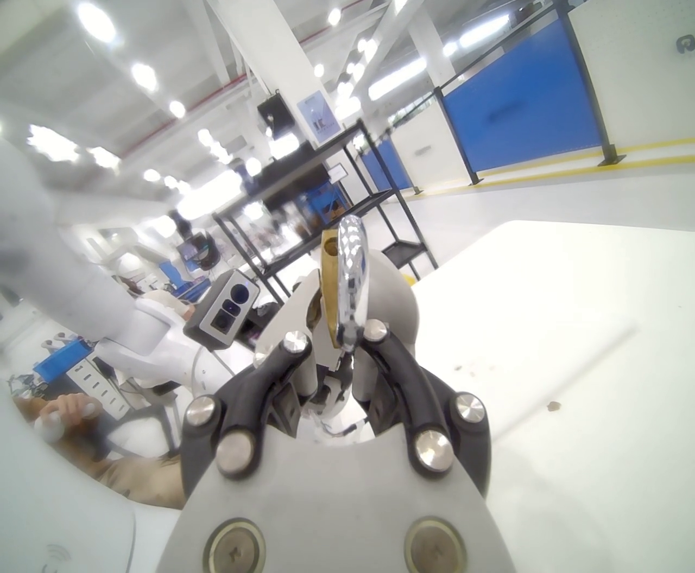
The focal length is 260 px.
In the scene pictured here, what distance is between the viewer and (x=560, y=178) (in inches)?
75.23

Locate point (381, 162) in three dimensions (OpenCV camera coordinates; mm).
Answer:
(163, -538, 1253)

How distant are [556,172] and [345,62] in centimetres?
579.0

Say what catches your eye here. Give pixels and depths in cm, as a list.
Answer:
- chrome shackle (349, 271): 8.5 cm

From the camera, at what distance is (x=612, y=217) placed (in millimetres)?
1329

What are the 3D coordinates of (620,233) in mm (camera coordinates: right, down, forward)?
(460, -68, 415)

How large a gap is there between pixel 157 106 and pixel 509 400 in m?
6.670

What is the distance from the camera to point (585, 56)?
1.465 metres

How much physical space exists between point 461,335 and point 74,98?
6.147m

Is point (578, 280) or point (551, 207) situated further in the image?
point (551, 207)

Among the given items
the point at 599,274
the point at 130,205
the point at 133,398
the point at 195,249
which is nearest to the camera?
the point at 599,274

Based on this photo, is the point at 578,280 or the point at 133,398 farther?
the point at 133,398

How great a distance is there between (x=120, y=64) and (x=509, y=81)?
522.4cm

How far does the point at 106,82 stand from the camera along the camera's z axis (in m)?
3.699

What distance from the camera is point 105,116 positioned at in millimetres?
4211

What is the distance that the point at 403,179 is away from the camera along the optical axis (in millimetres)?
4062

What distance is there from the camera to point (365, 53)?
18.836 feet

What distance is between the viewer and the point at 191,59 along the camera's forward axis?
4.203m
